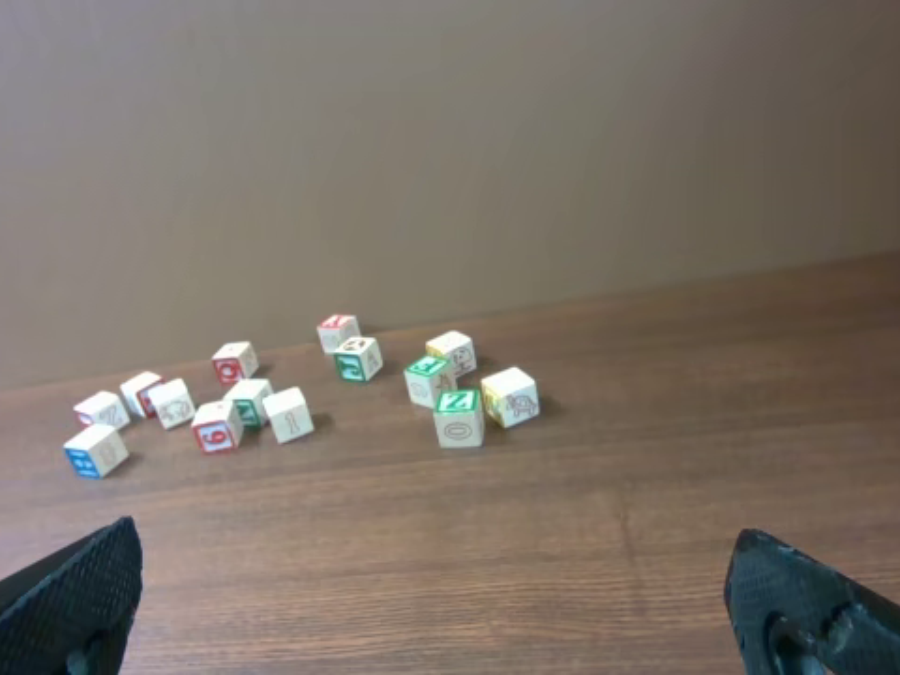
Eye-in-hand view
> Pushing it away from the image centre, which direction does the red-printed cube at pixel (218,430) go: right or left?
left
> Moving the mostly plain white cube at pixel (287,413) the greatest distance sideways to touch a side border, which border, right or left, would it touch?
right
